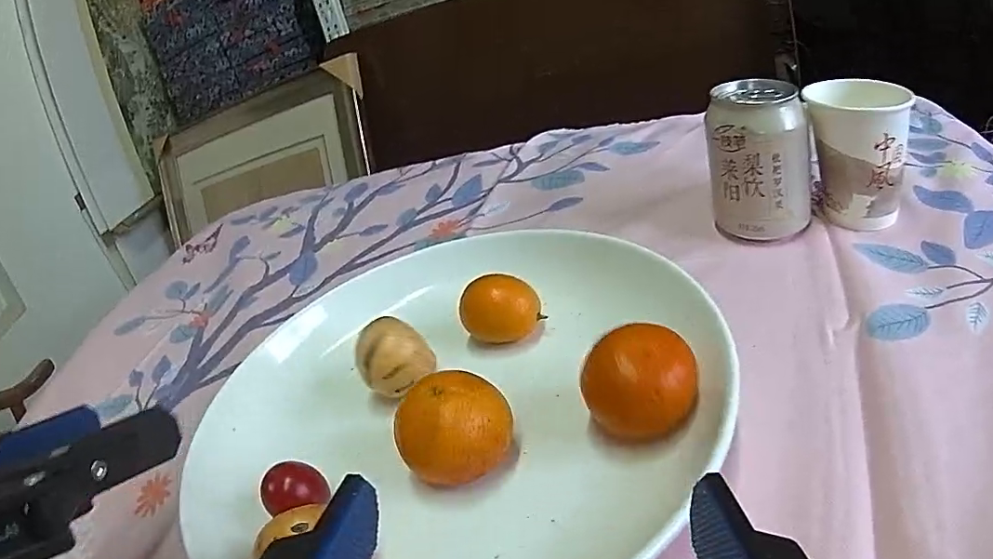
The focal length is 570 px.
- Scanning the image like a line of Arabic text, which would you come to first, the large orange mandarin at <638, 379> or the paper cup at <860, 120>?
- the paper cup
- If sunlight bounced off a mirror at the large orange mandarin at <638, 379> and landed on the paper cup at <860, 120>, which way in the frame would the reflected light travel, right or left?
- right
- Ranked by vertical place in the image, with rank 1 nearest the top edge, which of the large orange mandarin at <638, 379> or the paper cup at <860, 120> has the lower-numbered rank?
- the paper cup
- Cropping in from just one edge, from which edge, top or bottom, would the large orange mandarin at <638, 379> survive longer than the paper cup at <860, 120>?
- top
